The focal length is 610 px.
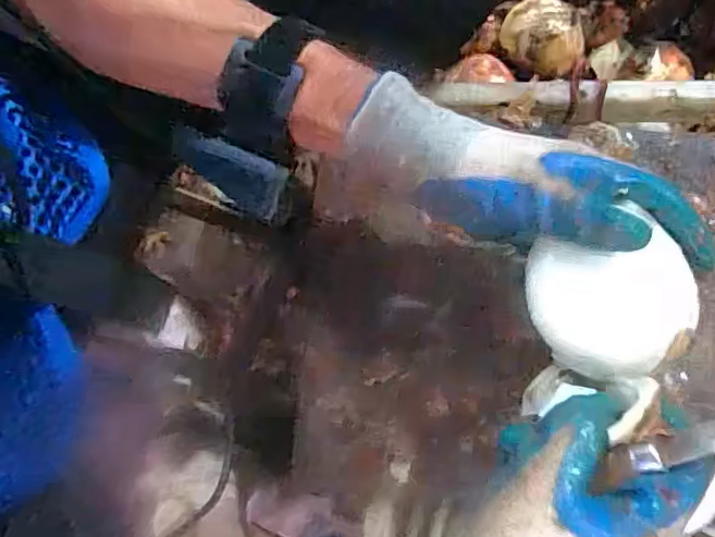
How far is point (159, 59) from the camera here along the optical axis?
32.9 centimetres

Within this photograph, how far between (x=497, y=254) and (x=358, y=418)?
0.446 feet

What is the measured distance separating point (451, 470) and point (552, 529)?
158 millimetres

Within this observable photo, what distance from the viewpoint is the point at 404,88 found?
304mm

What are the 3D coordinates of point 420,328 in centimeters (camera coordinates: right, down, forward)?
(4.3, 3.8, 39.5)

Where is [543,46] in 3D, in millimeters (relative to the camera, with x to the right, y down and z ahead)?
(198, -236, 614)

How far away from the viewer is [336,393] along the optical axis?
1.308 ft

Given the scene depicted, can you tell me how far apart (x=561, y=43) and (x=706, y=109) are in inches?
9.44

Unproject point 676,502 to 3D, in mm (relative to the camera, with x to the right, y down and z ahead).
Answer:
(124, 91, 220)

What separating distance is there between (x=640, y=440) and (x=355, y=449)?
196mm

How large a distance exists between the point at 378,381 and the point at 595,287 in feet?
0.566

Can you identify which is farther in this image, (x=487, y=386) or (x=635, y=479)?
(x=487, y=386)

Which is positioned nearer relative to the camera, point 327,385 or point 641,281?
point 641,281

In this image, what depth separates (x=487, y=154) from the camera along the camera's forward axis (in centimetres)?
28.2

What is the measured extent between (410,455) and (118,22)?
0.283 metres

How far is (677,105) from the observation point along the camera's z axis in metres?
0.399

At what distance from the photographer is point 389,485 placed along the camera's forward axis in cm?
38.5

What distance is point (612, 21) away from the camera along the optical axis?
24.86 inches

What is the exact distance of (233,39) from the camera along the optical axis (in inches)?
12.43

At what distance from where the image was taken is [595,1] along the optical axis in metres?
0.644
